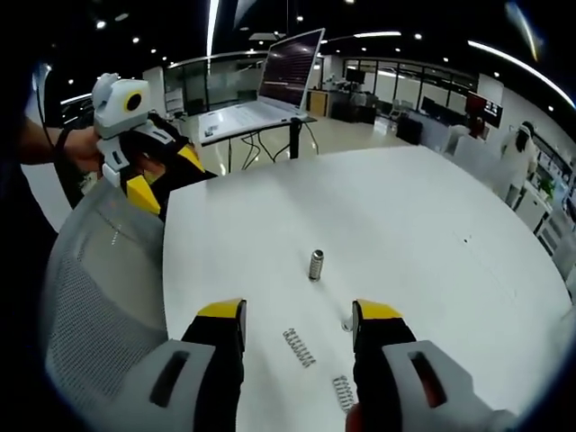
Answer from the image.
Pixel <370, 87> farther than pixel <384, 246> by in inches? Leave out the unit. 159.3
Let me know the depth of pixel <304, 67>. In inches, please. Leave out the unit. 14.0
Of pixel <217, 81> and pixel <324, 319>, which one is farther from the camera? pixel <217, 81>
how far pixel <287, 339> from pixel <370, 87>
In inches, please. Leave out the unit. 246.0
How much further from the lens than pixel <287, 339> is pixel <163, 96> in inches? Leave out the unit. 151.0
